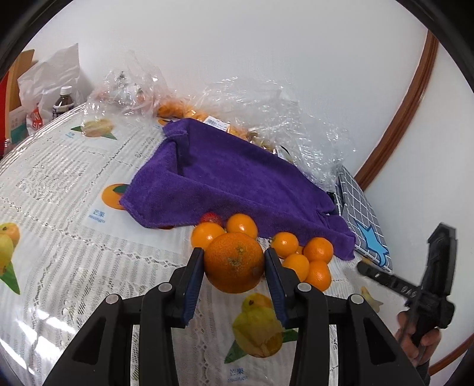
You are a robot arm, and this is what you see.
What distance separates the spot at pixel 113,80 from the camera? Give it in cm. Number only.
22.4

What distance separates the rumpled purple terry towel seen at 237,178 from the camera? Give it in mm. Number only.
292

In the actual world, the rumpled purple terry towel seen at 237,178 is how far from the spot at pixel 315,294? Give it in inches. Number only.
9.4

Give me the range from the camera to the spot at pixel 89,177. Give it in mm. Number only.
151

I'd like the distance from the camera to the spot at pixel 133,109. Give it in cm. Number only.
25.8

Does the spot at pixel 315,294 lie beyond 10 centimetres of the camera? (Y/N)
N

